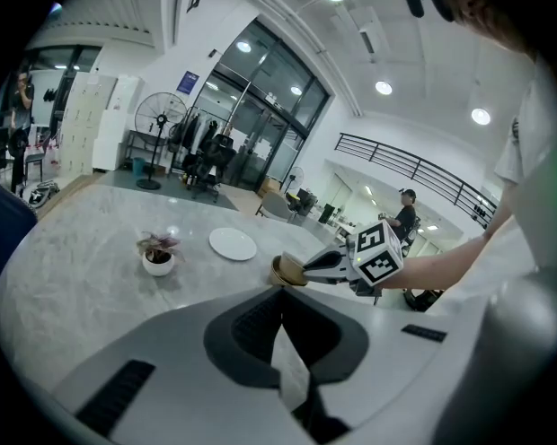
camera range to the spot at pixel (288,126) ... 12 ft
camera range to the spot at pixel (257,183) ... 14 ft
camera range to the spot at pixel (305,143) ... 14 ft
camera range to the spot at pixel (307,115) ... 13 ft
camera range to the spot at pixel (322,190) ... 19 ft
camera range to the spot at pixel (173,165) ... 8 ft
